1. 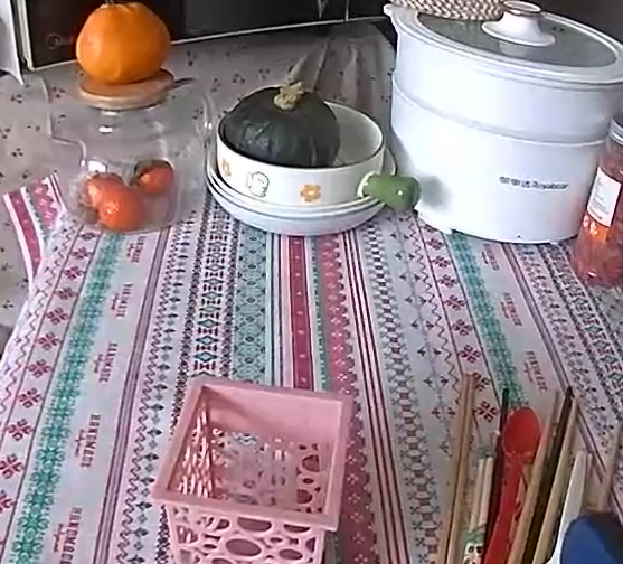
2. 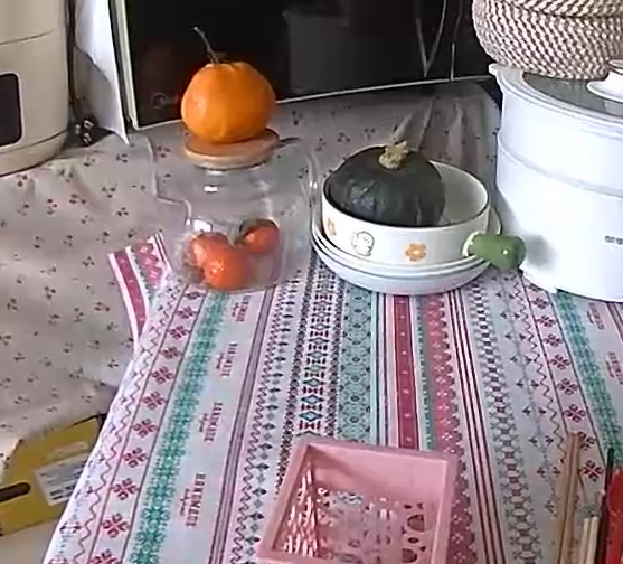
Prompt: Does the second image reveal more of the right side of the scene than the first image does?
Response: no

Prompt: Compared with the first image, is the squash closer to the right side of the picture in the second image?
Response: yes

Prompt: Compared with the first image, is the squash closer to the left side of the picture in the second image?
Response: no

